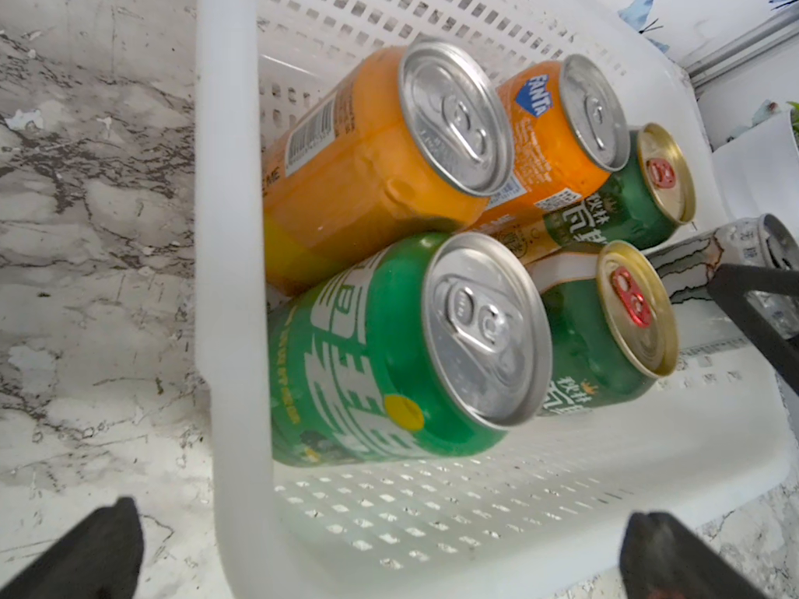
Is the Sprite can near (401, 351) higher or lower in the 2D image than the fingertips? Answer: higher
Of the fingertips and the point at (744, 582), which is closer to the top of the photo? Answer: the fingertips
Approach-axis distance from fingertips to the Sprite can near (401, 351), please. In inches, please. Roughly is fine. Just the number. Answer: 2
